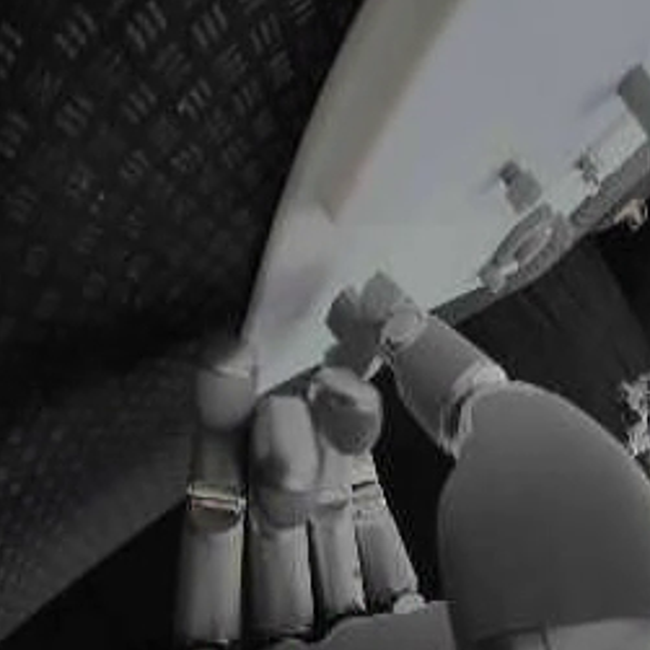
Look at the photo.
**Question:** what depth is the spot at (578, 185) at
(in millimeters)
**Answer:** 243

**Question:** How far is the spot at (182, 425) from where the picture was taken, in millimeters?
**Answer:** 156

**Question:** What's the distance to the spot at (167, 268) from the camera position, in millimeters?
**Answer:** 88

**Question:** Work out how far the spot at (182, 425) is from the spot at (156, 413). (in millimeters)
**Answer:** 25

**Question:** Report the depth value at the spot at (498, 161). (in millimeters)
**Answer:** 108

**Question:** What's the as-the-crow-flies distance from the spot at (498, 161) to the spot at (296, 265), in millimeters?
**Answer:** 74

**Question:** the spot at (296, 265) further from lens than the spot at (182, 407)
(Y/N)
**Answer:** N

**Question:** How far away from the viewer does the spot at (156, 413) sit, in millimeters?
**Answer:** 133

